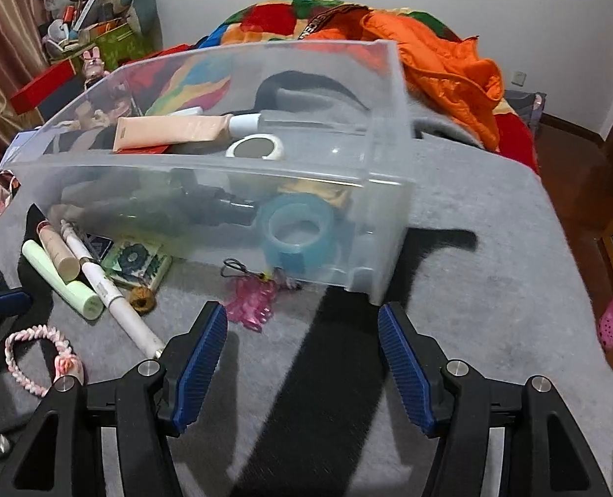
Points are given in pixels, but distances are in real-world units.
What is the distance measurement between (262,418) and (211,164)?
99 millimetres

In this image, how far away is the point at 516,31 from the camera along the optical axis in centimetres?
105.3

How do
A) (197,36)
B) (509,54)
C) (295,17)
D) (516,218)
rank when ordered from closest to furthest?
1. (516,218)
2. (295,17)
3. (509,54)
4. (197,36)

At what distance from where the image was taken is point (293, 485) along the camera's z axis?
0.09m

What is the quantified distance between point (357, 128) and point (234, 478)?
0.25 meters

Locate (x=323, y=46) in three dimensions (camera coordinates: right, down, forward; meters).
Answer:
(0.013, -0.146, 0.186)

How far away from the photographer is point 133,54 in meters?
1.28

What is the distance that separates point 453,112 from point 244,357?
1.272ft

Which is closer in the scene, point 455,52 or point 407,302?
point 407,302

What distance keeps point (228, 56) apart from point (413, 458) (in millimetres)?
282

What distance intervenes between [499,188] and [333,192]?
166mm

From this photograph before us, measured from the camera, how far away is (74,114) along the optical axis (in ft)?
0.60

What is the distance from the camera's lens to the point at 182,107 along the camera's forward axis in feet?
0.82

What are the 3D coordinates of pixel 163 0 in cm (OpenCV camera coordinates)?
(-85.0, -147.4, 120.9)

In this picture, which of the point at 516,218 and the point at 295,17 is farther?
the point at 295,17

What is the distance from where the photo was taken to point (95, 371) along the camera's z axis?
11.7 cm

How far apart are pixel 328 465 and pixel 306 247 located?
0.09 meters

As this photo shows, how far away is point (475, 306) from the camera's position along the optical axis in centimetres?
13.3

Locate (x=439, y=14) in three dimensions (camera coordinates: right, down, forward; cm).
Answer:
(71.5, -122.4, 113.5)

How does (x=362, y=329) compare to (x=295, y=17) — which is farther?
(x=295, y=17)

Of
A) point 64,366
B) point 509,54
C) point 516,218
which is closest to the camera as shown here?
point 64,366

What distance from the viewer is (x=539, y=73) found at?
1.20 meters

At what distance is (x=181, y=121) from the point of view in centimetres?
22.5
